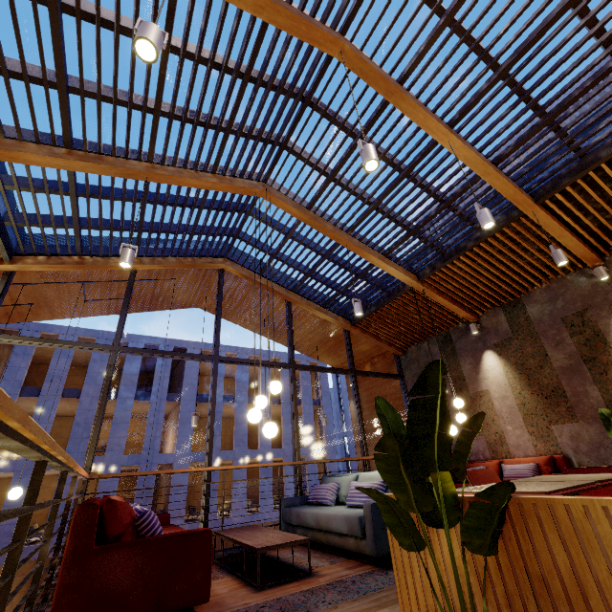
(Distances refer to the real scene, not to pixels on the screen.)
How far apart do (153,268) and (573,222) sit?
28.3 feet

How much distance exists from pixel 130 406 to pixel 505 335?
21721mm

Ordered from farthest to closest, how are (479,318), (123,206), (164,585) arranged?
(479,318)
(123,206)
(164,585)

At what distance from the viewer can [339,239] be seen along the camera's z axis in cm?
671

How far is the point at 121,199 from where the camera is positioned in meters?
5.49

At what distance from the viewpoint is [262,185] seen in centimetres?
610

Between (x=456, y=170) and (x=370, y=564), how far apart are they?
5.89 m

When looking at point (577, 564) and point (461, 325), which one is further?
point (461, 325)

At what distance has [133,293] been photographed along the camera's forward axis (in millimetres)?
8438

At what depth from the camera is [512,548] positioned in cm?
125

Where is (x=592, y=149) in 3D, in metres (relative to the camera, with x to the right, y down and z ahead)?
(4.50, -2.46, 4.81)

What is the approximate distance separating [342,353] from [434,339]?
3400 mm

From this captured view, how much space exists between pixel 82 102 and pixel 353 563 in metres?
6.47

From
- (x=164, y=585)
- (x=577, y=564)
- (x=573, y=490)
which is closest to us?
(x=577, y=564)

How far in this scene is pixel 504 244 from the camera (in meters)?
6.40

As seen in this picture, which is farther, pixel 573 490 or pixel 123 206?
pixel 123 206

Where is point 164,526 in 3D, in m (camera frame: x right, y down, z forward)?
(-1.84, 2.87, 3.99)

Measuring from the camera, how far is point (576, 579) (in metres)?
1.07

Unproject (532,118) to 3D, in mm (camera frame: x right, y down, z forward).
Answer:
(3332, -2768, 4508)

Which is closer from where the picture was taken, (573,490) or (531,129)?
(573,490)

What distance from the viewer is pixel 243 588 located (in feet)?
9.82

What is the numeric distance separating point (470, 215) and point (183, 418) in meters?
21.7

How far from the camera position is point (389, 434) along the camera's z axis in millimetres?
1158
